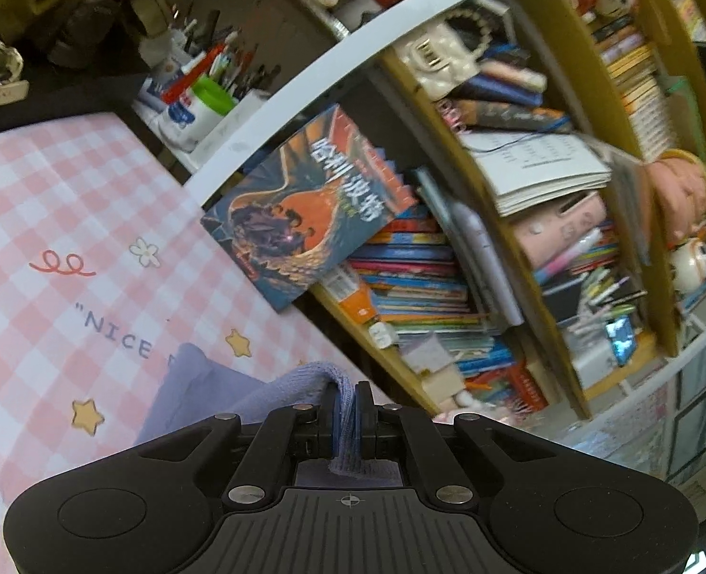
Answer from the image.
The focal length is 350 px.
point 470,22-point 336,290 closer to camera: point 470,22
point 594,312 camera range (inches): 21.2
real distance point 138,61 to point 470,22 (inches): 18.4
shallower of point 510,434 and point 262,263: point 510,434
range to point 198,320 (inches): 13.1
point 138,61 distance from viewpoint (inches): 14.4
